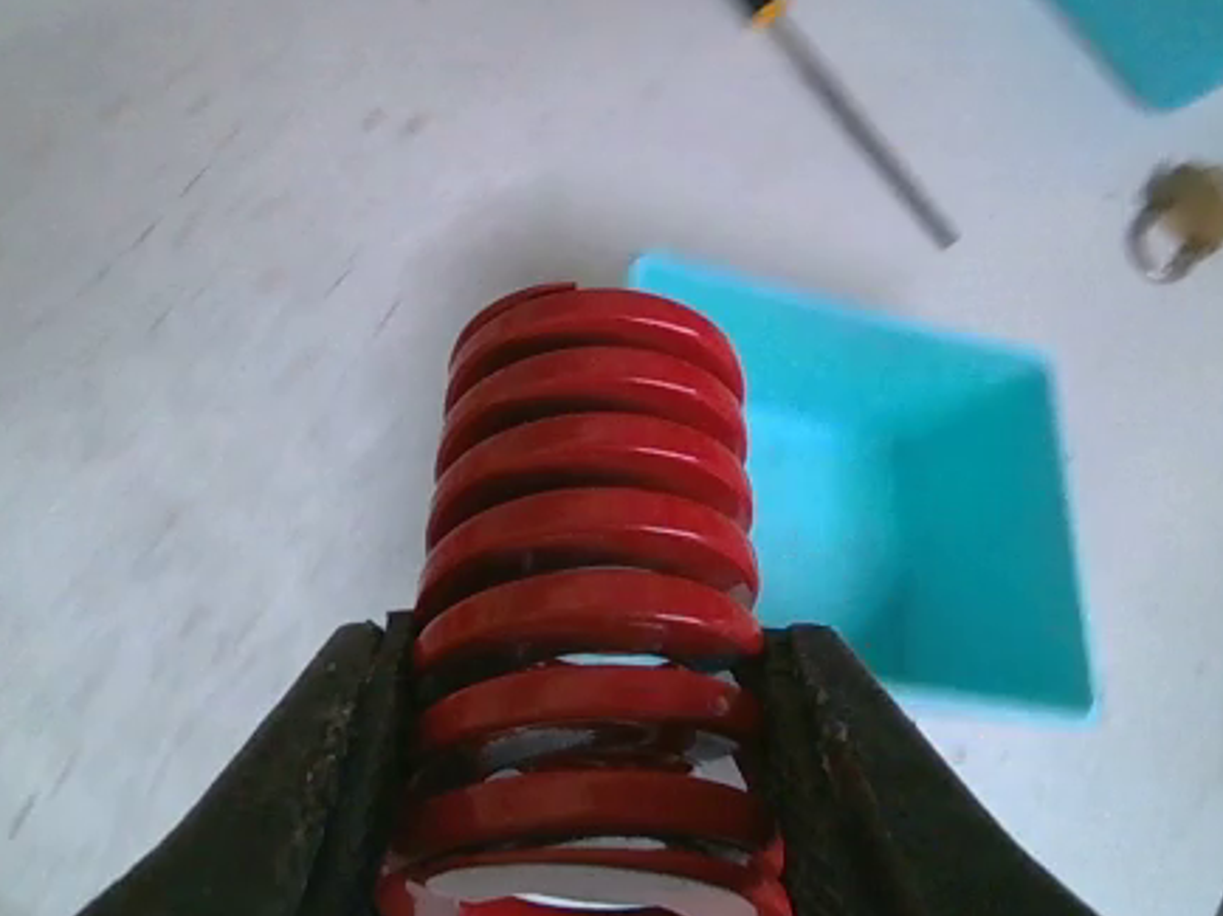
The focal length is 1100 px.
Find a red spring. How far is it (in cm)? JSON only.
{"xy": [562, 835], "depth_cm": 7.5}
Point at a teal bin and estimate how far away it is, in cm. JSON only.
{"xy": [914, 520], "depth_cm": 37.0}
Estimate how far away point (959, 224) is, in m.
0.450
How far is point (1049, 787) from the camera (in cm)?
36.2
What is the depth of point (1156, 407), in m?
0.457
